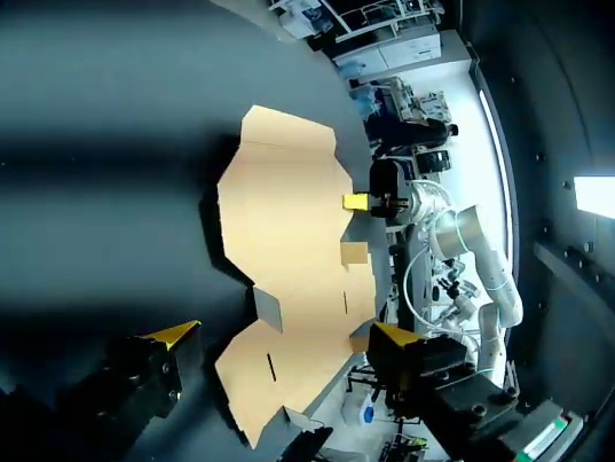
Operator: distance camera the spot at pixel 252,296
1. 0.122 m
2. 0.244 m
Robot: 2
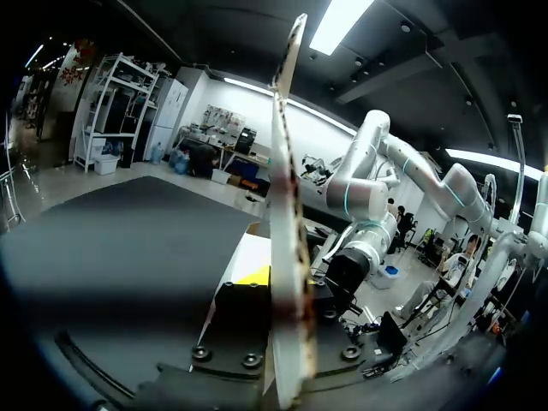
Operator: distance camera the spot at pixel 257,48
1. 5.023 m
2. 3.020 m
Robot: 2
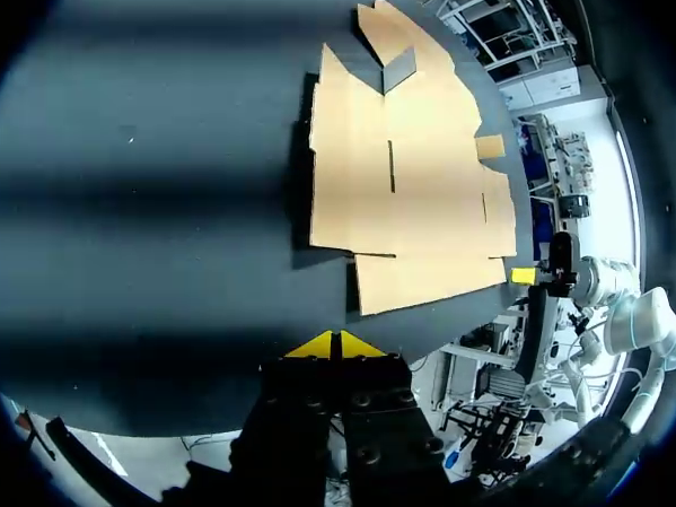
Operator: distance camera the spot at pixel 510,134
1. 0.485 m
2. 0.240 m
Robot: 1
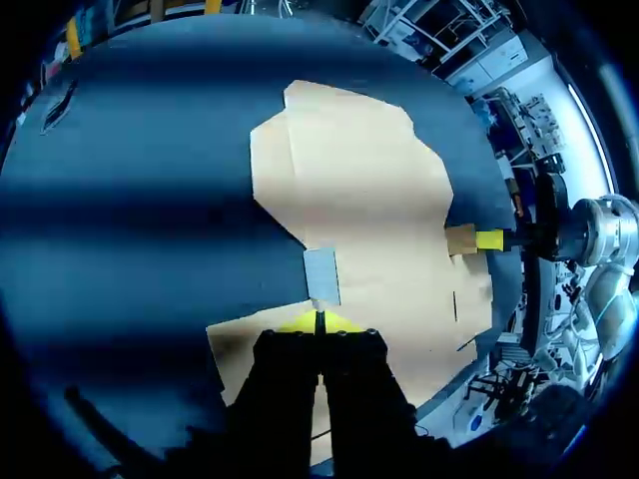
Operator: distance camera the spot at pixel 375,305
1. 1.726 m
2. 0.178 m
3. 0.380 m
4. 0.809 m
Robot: 2
